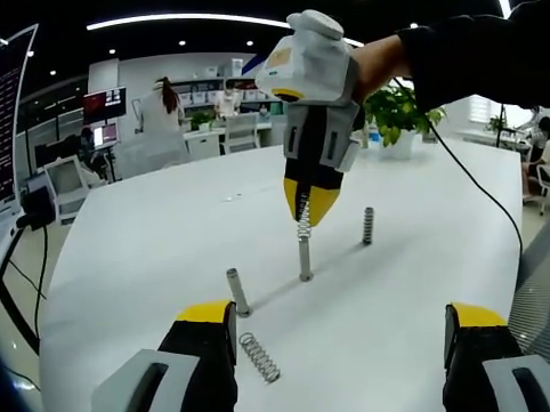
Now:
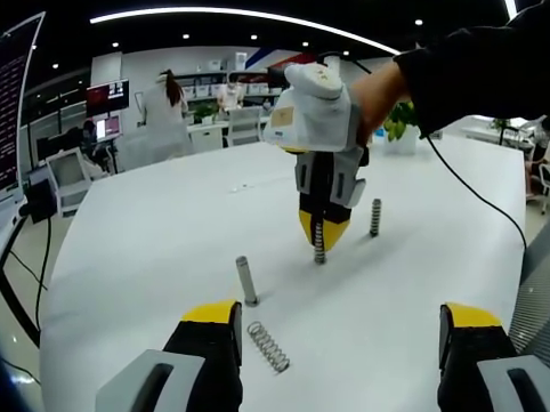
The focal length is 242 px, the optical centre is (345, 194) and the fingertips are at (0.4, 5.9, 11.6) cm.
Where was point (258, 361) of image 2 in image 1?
[250, 371]
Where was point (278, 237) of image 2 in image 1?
[271, 247]
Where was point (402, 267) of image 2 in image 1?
[395, 275]
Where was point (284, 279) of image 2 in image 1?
[277, 289]
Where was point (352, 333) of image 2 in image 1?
[344, 344]
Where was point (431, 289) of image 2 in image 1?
[426, 295]
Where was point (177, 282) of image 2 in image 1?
[171, 292]
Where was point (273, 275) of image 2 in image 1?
[265, 286]
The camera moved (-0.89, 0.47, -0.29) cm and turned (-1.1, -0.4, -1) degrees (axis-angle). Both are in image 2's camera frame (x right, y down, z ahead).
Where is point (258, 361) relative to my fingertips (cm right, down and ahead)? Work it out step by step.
Match in image 1: (250, 371)
Lens distortion: too large to triangulate
Estimated depth: about 16.1 cm
Right of the camera: about -7.4 cm
Down from the camera: about 14.2 cm
From the fingertips = (right, down, depth) - fingertips = (-7.4, 14.2, 16.1) - (0.4, 5.9, 11.6) = (-7.8, 8.3, 4.5) cm
Between the fingers? no
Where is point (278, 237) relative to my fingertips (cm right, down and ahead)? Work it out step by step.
Match in image 1: (271, 247)
Lens distortion: small
Corrected for the turn = (271, 247) rotated by (1.1, 0.4, 1) degrees = (272, 241)
Parallax in x = 272 - 278 = -6 px, too small to triangulate
Estimated depth: about 35.5 cm
Right of the camera: about -10.2 cm
Down from the camera: about 6.6 cm
From the fingertips = (right, down, depth) - fingertips = (-10.2, 6.6, 35.5) - (0.4, 5.9, 11.6) = (-10.6, 0.7, 23.9) cm
Between the fingers? no
